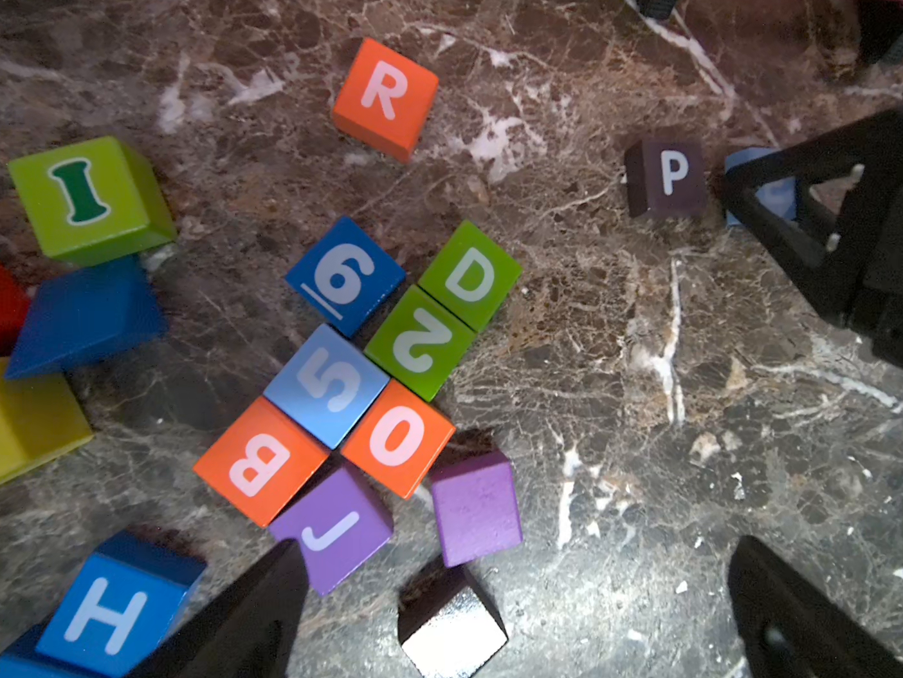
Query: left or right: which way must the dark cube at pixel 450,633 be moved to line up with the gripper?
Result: Right
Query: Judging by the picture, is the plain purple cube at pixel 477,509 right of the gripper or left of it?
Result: Left
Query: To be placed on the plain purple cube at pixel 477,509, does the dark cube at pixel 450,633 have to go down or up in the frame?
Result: Up
